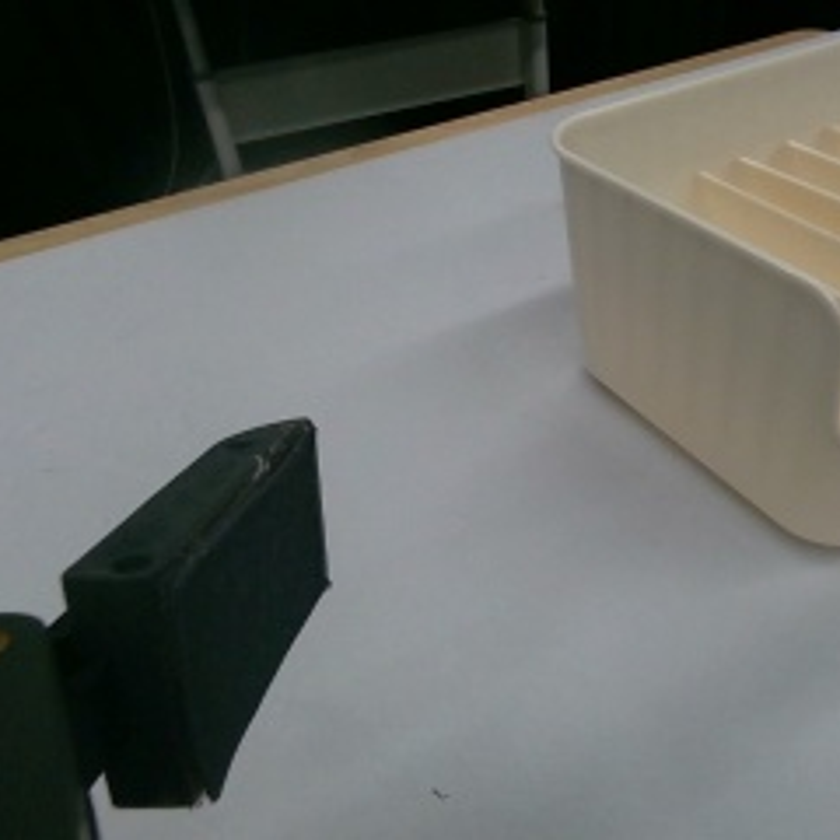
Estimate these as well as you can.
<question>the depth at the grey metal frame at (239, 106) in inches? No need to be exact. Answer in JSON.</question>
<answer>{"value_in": 59}</answer>
